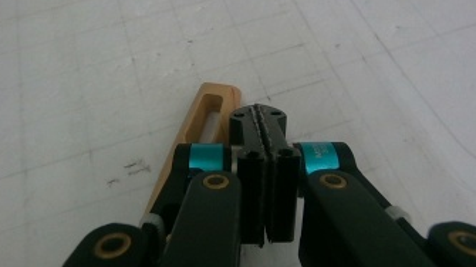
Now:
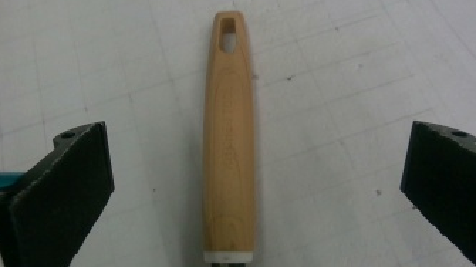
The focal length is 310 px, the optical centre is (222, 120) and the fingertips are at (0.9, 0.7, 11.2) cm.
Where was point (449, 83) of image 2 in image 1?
[426, 181]
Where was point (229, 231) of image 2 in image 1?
out of view
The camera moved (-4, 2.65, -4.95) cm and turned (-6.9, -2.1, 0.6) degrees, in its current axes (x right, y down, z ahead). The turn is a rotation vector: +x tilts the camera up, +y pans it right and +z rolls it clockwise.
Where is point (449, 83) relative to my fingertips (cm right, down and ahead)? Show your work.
In image 1: (426, 181)
Lens distortion: small
Without the rotation = (426, 181) rotated by (6.9, 2.1, -0.6) degrees = (440, 142)
Shift in y = 142 − 83 = 59 px
Pixels from centre = 142 − 120 = 22 px
Depth = (focal length × move down − pixels from centre × move ahead) ÷ shift = (310 × 2.65 − 22 × (-4.95)) ÷ 59 = (821.5 − (-108.9)) ÷ 59 = 930.4 ÷ 59 = 15.8 cm
Right of the camera = (x − centre x) × depth ÷ focal length = (449 − 222) × 15.8 ÷ 310 = 11.6 cm
Down from the camera = (y − centre y) × depth ÷ focal length = (83 − 120) × 15.8 ÷ 310 = -1.9 cm
Offset = (right, down, depth) − fingertips = (11.6, -1.9, 15.8) − (0.9, 0.7, 11.2) = (10.7, -2.6, 4.6) cm
If I closed now, would that point be between the fingertips? no
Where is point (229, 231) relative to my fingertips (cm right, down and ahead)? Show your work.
In image 1: out of view, so can't triangulate
Depth by eye ≈ 12.1 cm
Right of the camera = (x − centre x) × depth ÷ focal length = (229 − 222) × 12.1 ÷ 310 = 0.3 cm
Down from the camera = (y − centre y) × depth ÷ focal length = (231 − 120) × 12.1 ÷ 310 = 4.3 cm
Offset = (right, down, depth) − fingertips = (0.3, 4.3, 12.1) − (0.9, 0.7, 11.2) = (-0.6, 3.6, 0.9) cm
If I closed now, would that point be between the fingertips? no
